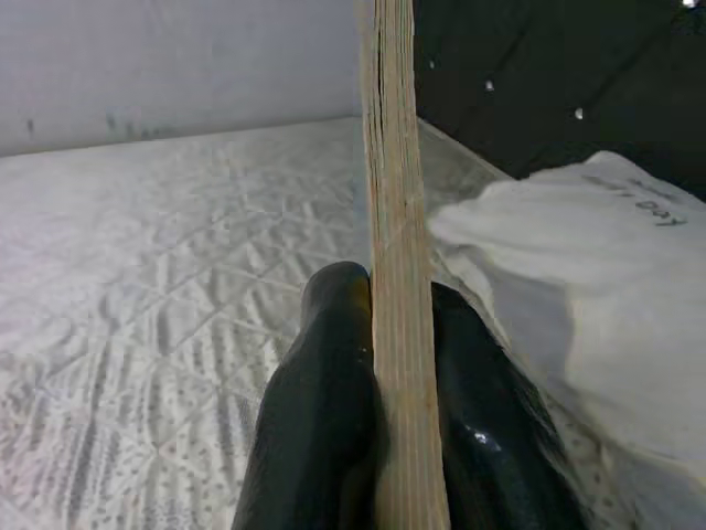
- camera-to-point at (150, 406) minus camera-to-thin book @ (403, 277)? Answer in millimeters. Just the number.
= 431
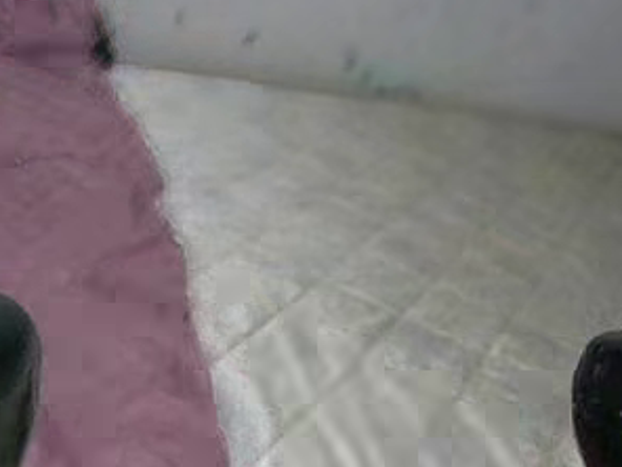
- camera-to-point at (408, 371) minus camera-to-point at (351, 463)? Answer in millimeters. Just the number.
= 138
